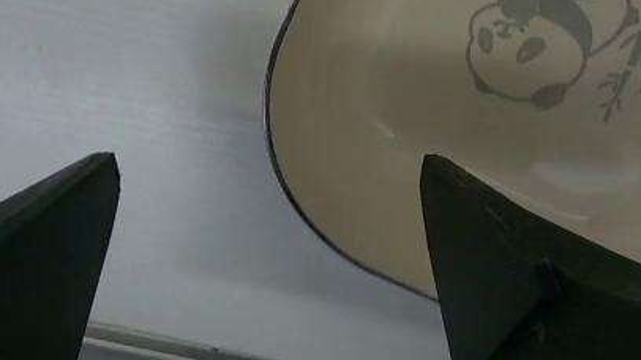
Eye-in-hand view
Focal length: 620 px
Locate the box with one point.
I can't tell, because I don't see any box.
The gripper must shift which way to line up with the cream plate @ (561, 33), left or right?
For alignment with the cream plate @ (561, 33), the direction of travel is right.
